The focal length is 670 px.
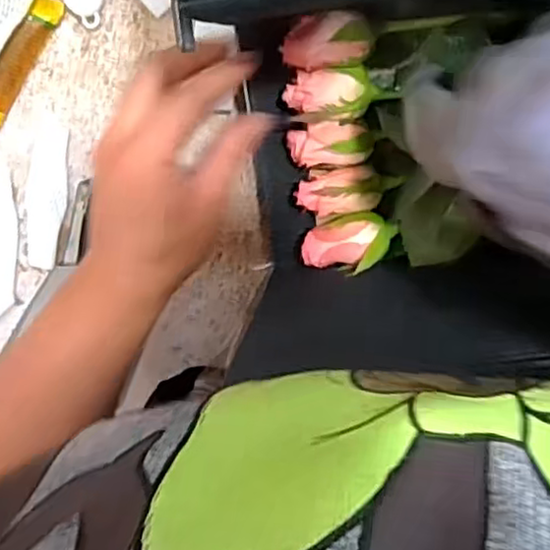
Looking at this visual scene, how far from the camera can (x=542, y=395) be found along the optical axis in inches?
6.60

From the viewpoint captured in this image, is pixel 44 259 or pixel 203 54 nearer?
pixel 203 54

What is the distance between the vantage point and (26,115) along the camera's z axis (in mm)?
415

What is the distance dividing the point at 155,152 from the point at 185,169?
1.7cm

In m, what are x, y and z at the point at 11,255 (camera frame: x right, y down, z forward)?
(-0.169, -0.016, 0.442)

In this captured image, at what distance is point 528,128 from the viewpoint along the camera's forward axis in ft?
0.64

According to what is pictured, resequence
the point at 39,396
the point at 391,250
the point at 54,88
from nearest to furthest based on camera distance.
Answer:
the point at 39,396
the point at 391,250
the point at 54,88

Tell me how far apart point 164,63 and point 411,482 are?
0.759 feet

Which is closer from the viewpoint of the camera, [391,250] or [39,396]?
[39,396]

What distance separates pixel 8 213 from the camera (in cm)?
43.5

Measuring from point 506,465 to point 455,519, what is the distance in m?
0.01

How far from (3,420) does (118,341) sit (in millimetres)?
58

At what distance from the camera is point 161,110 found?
0.31m

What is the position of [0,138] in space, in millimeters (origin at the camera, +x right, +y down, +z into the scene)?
(-172, -88, 419)

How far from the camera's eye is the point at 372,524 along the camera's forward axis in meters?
0.15

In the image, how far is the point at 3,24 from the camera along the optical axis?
375 millimetres

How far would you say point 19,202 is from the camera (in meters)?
0.43

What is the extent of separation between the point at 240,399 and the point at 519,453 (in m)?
0.08

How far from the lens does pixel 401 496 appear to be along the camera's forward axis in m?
0.15

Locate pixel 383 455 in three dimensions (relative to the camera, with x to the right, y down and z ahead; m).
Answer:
(0.025, 0.039, 0.158)

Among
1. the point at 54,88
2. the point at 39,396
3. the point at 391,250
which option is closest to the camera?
the point at 39,396

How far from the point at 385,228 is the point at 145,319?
0.14 m
